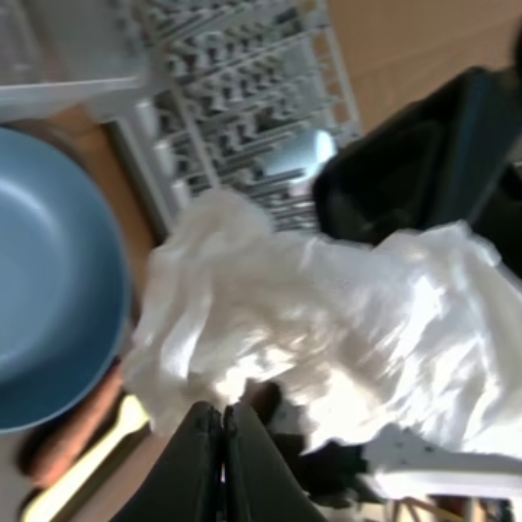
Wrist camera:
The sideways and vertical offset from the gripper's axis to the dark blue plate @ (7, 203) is 162 mm left and 46 mm down.
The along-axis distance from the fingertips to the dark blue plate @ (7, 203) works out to 271 mm.
